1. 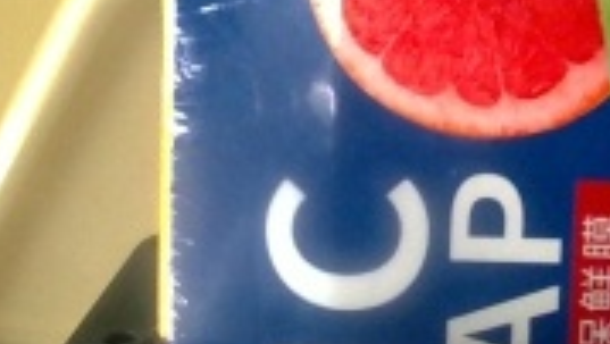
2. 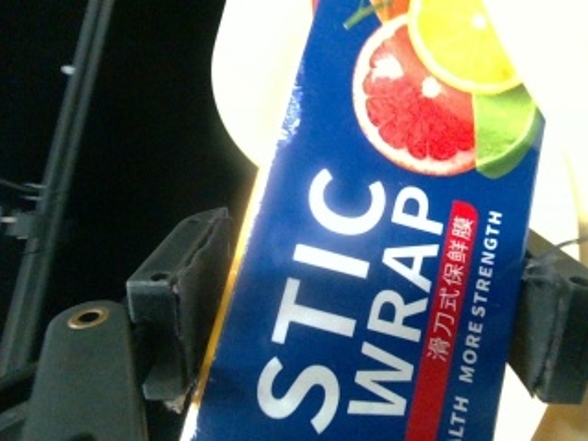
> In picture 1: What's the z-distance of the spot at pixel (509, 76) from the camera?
Roughly 6.9 cm.
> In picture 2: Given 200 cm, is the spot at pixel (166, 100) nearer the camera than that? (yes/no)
Yes.
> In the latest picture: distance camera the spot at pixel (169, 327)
Roughly 7.6 cm.
